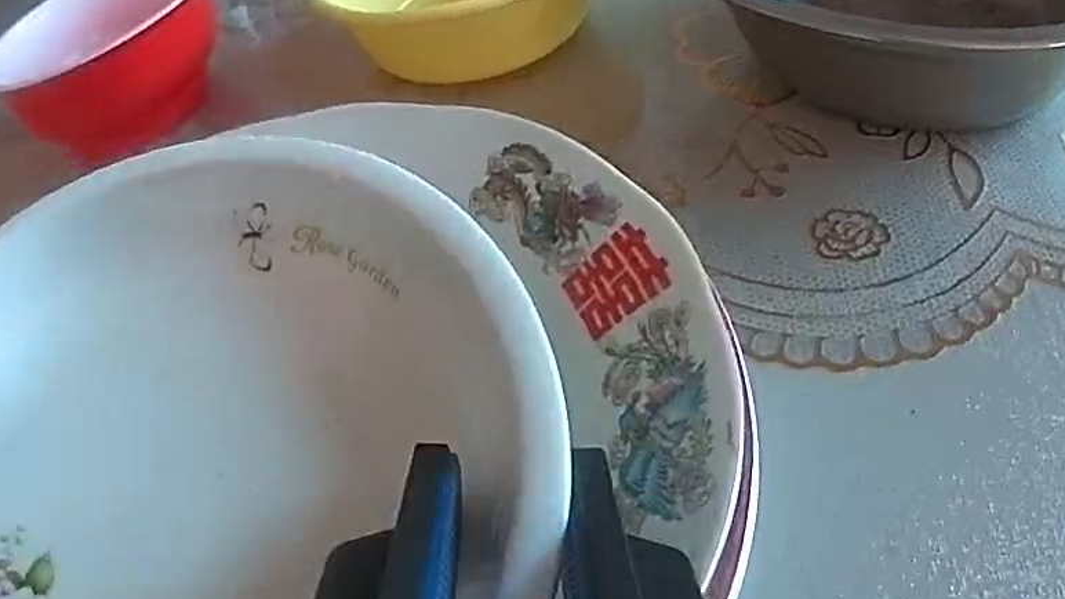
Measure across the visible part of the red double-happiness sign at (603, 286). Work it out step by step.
Actual span: about 2.0 cm
Edges: (575, 307), (654, 250)
Span in the image = sqrt((654 - 575)^2 + (307 - 250)^2) = 97 px
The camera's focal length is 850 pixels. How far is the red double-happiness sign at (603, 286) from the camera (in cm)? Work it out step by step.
Depth = focal length * actual span / span in the image = 850 * 2.0 / 97 = 17.5 cm
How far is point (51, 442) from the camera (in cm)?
15.9
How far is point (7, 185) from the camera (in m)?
0.337
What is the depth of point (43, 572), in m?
0.146
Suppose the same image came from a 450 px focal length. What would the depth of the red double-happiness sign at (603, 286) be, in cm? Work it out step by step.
Depth = focal length * actual span / span in the image = 450 * 2.0 / 97 = 9.3 cm
